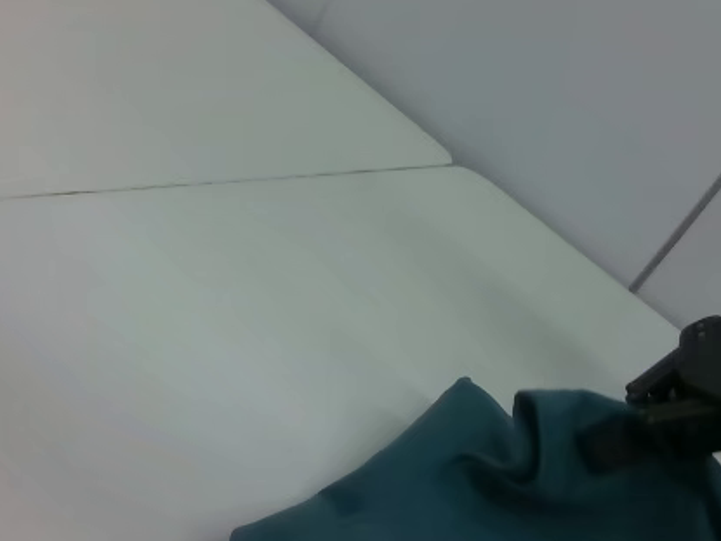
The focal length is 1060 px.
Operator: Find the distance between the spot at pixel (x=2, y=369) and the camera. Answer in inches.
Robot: Maybe 16 in.
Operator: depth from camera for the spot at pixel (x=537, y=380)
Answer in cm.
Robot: Estimated at 64 cm.
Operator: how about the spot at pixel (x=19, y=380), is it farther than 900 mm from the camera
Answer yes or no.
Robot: No
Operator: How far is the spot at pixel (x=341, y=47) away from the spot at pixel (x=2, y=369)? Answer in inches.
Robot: Estimated: 26 in.
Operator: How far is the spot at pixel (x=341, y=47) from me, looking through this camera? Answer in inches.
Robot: About 39 in from the camera.
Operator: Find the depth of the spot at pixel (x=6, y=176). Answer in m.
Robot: I'd say 0.51 m.
